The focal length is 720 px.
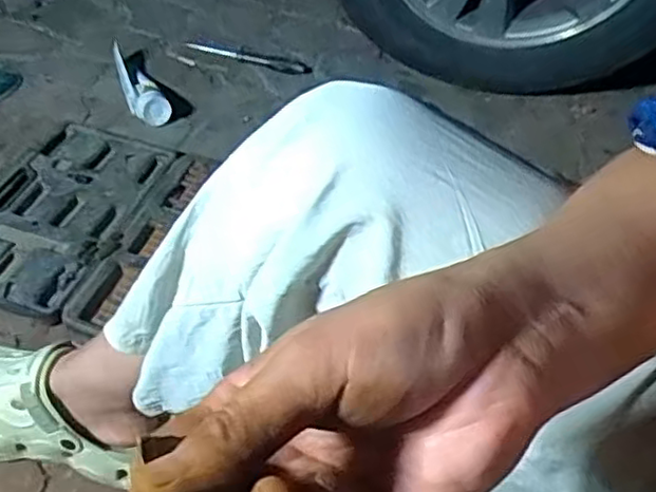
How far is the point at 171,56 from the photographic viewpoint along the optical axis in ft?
4.12

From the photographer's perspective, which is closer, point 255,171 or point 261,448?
point 261,448

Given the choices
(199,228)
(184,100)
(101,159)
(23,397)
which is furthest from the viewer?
(184,100)

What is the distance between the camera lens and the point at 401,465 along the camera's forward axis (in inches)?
8.65

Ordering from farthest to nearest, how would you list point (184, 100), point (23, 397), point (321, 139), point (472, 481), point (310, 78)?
point (310, 78) → point (184, 100) → point (23, 397) → point (321, 139) → point (472, 481)

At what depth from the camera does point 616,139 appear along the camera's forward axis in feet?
4.02

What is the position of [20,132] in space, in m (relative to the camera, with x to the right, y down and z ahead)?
(-0.450, -0.167, 1.024)

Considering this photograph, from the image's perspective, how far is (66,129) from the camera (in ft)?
3.40

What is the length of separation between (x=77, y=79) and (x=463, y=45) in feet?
2.17

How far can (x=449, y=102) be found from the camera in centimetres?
130.7

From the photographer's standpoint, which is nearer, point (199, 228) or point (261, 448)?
point (261, 448)

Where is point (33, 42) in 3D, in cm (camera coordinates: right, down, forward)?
(-51.0, -35.2, 121.3)

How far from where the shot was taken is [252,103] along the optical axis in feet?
3.84

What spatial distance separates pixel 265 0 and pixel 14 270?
2.712 feet

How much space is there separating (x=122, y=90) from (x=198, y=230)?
798mm

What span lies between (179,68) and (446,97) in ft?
1.57

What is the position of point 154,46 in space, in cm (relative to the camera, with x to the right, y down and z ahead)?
(-30.9, -35.5, 126.3)

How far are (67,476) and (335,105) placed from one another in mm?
510

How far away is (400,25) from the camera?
4.291ft

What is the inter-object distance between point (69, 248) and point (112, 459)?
1.023 ft

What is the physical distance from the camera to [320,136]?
35.9 centimetres

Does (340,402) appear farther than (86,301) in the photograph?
No

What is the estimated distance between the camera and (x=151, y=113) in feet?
3.56
